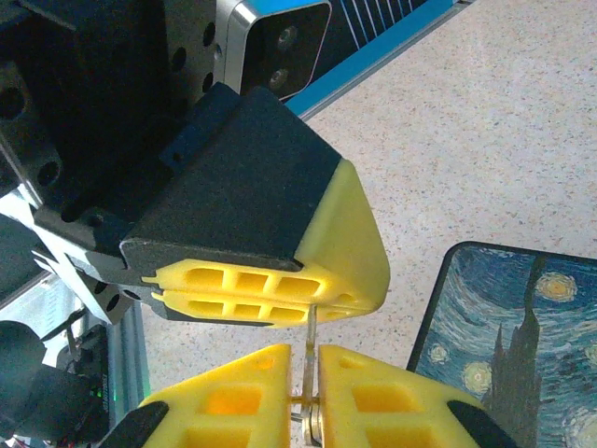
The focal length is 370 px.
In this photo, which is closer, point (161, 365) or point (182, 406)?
point (182, 406)

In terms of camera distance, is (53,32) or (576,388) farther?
(576,388)

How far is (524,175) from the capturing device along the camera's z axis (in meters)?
0.332

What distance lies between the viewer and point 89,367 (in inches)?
16.43

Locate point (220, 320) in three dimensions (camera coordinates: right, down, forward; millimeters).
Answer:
(-25, 29, 114)

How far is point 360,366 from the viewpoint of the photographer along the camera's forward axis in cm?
7.7

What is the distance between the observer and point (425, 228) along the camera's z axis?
345mm

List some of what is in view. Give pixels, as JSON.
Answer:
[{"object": "key", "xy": [308, 330]}]

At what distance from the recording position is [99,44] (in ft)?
0.233

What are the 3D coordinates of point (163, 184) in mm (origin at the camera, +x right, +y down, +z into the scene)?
(-34, -11, 91)

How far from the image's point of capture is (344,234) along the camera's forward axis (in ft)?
0.303

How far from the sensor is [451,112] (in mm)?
422

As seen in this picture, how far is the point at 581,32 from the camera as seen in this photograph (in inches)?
16.00

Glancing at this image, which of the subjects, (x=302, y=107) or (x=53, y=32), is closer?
(x=53, y=32)

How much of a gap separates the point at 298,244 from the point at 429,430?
0.143ft

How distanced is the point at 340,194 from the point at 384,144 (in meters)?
0.370

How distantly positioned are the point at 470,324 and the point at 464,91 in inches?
13.24

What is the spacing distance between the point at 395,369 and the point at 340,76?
61.6cm
